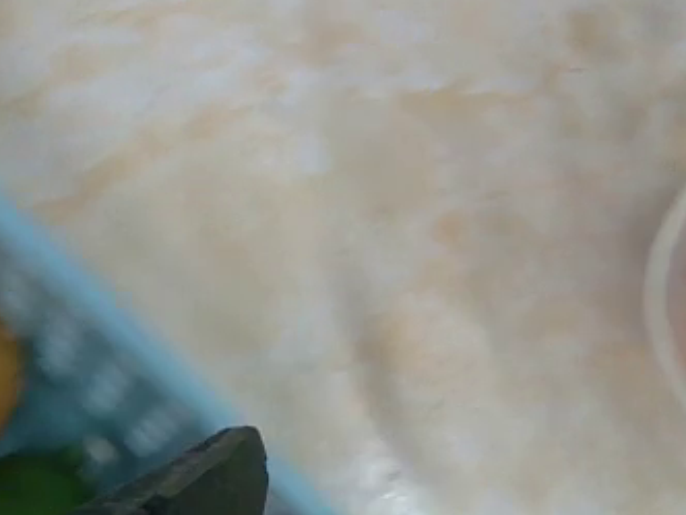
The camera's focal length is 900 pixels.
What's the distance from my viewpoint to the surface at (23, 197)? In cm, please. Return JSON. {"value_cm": 28.3}
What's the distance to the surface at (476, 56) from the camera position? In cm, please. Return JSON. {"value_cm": 34.8}
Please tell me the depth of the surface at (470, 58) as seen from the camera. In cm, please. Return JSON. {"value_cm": 34.6}
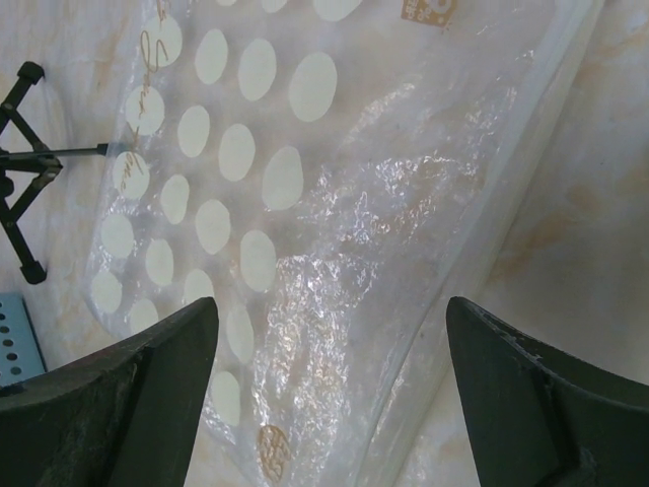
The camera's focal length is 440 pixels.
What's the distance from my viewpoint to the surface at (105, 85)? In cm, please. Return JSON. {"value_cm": 33.6}
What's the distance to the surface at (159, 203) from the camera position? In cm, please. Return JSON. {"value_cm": 28.7}
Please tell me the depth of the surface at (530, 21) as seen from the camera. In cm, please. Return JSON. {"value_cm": 14.5}
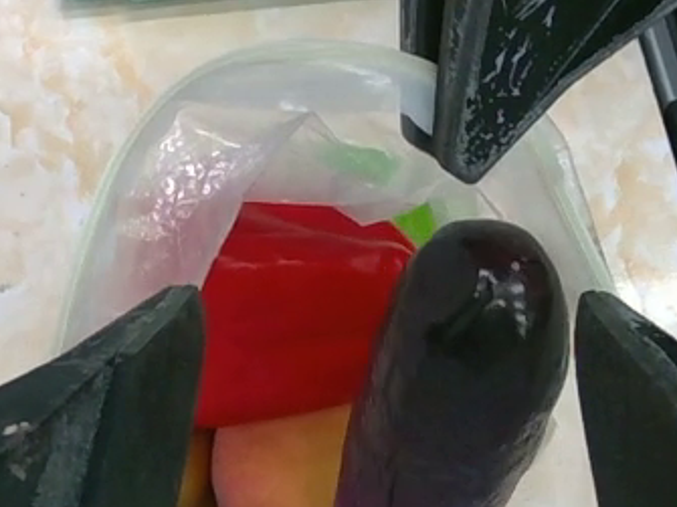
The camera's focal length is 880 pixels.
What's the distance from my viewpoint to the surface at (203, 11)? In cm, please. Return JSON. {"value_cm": 43.6}
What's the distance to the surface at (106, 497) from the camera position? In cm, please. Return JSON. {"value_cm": 10.4}
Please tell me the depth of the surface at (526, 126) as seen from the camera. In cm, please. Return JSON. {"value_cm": 16.5}
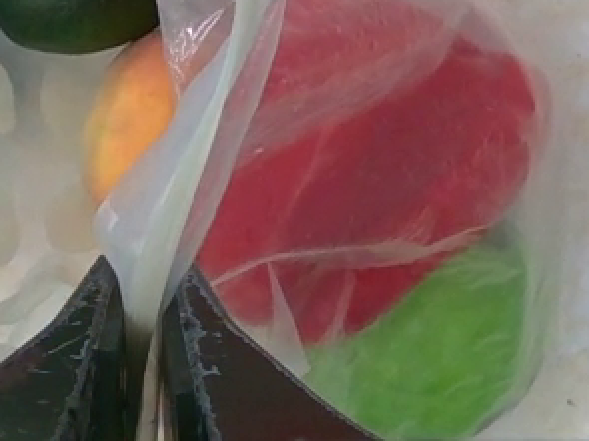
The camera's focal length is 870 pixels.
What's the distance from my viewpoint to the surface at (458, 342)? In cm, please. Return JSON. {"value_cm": 28.2}
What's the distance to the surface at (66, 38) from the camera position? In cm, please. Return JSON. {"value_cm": 25.3}
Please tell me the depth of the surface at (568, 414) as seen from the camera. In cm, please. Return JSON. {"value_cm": 30.6}
